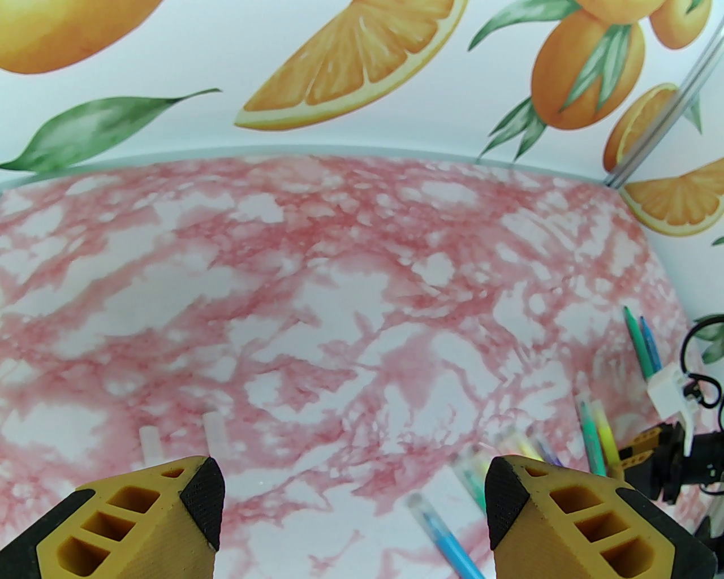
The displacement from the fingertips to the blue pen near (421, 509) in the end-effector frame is 0.064 m right, 0.191 m down and 0.092 m forward.
